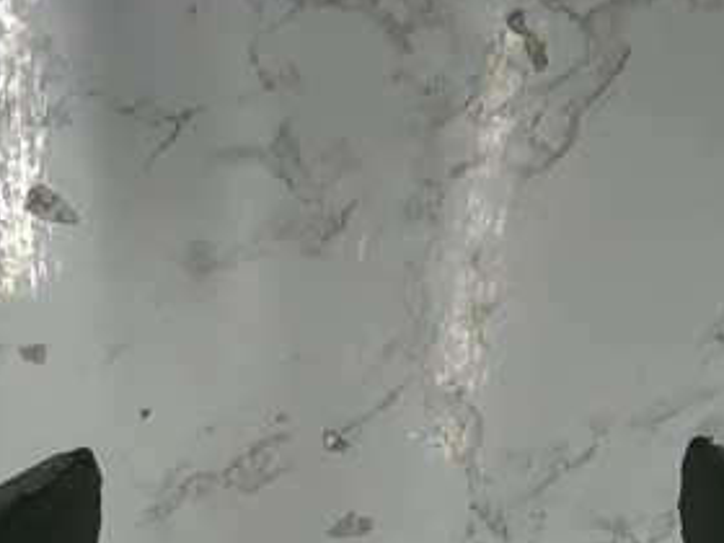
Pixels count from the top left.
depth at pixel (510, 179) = 21.8 cm
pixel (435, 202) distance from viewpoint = 21.8 cm
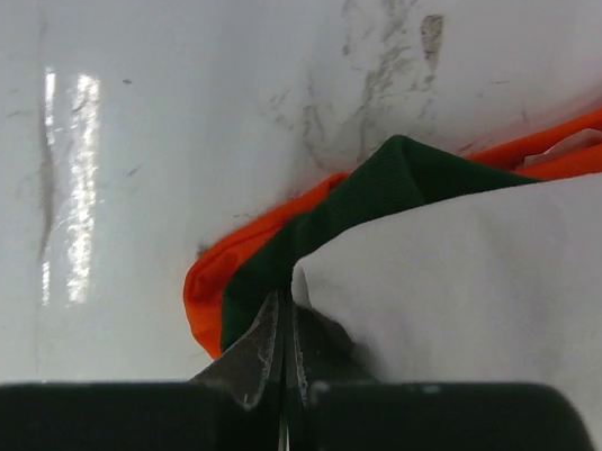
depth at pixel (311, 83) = 13.8 cm
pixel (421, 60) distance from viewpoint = 13.9 cm
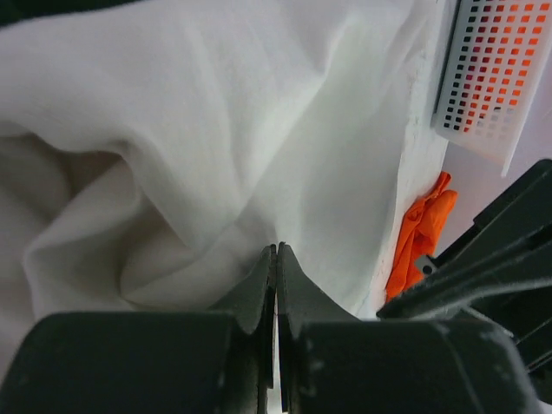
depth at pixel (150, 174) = 8.9 cm
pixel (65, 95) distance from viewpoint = 7.0 cm
